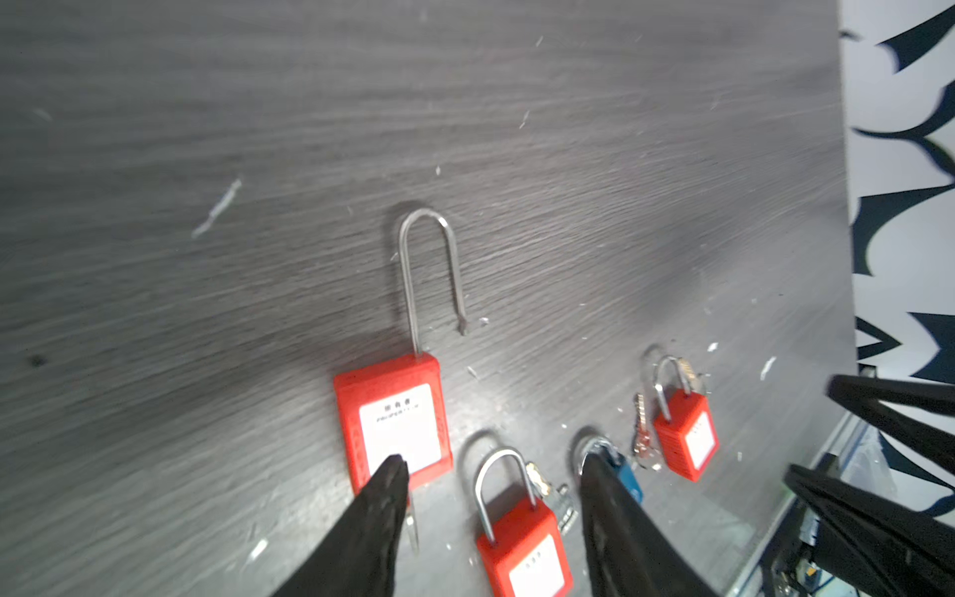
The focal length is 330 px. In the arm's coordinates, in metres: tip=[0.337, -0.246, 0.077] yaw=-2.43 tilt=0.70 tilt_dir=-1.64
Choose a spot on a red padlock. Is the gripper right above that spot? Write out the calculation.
Red padlock: at (393, 415)
Where the gripper would land: (426, 420)
Offset right in the image: about -0.013 m
Offset up in the image: about 0.005 m
Image right, in the arm's axes = (cos(yaw), sin(yaw)) = (cos(-2.43), sin(-2.43)) = (-0.757, -0.653)
Image up, in the arm's axes = (-sin(yaw), cos(yaw)) = (0.653, -0.757)
Move = offset right * image right + offset up * image up = -0.013 * (-0.757, -0.653) + 0.005 * (0.653, -0.757) = (0.013, 0.005) m
Target = tip + move = (0.337, -0.246) + (0.013, 0.005) = (0.350, -0.241) m
Distance to move = sqrt(0.013^2 + 0.005^2) = 0.014 m
Lined up (within 0.02 m)? 0.014 < 0.02, so yes
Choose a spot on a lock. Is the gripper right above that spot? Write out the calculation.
Lock: at (519, 544)
Where the gripper would land: (426, 420)
Offset right in the image: about 0.048 m
Offset up in the image: about -0.067 m
Image right, in the arm's axes = (cos(yaw), sin(yaw)) = (cos(-2.43), sin(-2.43)) = (-0.757, -0.653)
Image up, in the arm's axes = (-sin(yaw), cos(yaw)) = (0.653, -0.757)
Move = offset right * image right + offset up * image up = 0.048 * (-0.757, -0.653) + (-0.067) * (0.653, -0.757) = (-0.080, 0.019) m
Target = tip + move = (0.337, -0.246) + (-0.080, 0.019) = (0.257, -0.227) m
Distance to move = sqrt((-0.080)^2 + 0.019^2) = 0.082 m
Lined up (within 0.02 m)? 0.082 >= 0.02, so no
